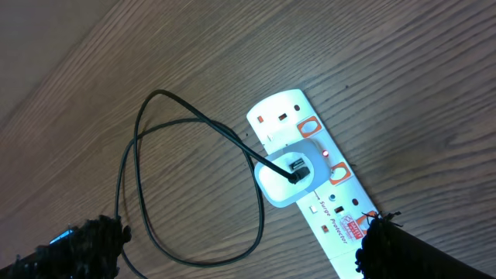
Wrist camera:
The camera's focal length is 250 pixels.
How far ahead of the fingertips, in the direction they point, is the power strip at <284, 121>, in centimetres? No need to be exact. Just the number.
18
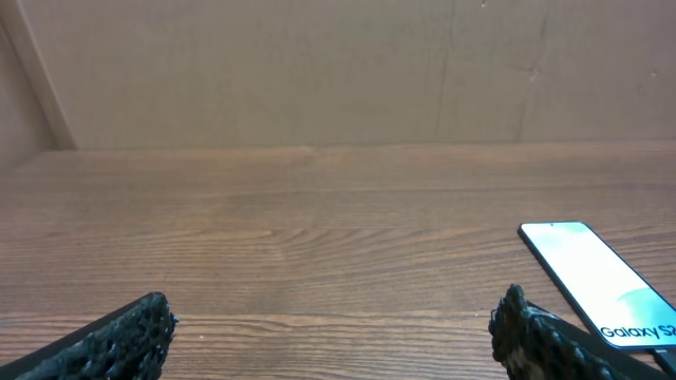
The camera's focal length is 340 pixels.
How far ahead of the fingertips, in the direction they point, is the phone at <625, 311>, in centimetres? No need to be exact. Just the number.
14
